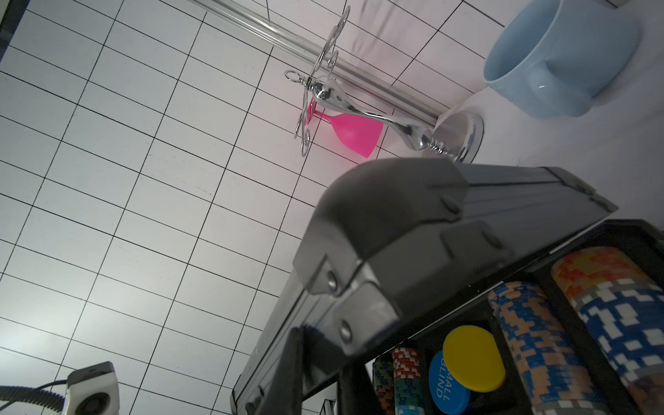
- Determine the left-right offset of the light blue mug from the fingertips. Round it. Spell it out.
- Right: twenty-four centimetres.
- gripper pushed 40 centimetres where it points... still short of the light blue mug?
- No.
